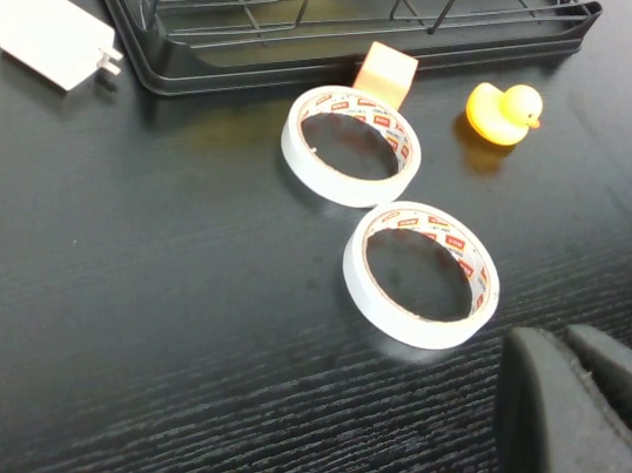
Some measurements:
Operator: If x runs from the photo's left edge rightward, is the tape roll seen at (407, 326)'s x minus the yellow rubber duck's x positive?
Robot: No.
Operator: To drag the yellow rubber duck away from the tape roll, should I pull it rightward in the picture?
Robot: Yes.
